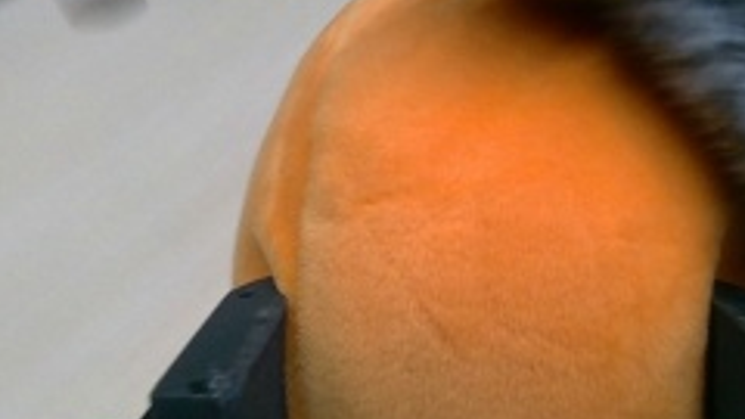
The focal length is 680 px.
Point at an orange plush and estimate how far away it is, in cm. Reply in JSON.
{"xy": [495, 234], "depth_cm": 8.1}
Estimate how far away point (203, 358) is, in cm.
7.4
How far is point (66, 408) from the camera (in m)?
0.21
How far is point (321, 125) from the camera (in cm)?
9.1
